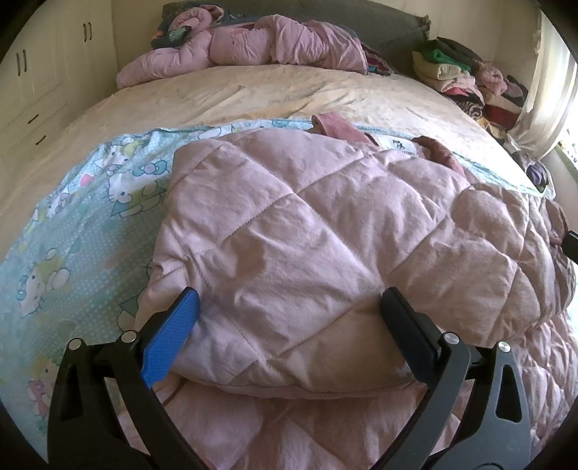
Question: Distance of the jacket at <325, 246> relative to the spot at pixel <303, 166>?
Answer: Approximately 0.060 m.

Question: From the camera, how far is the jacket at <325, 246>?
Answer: Approximately 0.108 m.

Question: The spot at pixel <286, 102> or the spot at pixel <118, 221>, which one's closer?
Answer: The spot at pixel <118, 221>.

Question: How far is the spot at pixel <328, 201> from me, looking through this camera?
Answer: Approximately 0.126 m.

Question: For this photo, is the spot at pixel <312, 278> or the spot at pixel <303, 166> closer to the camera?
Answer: The spot at pixel <312, 278>.

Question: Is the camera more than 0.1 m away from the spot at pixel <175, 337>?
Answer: No.

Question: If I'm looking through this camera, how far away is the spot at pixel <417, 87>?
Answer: Approximately 0.907 m.

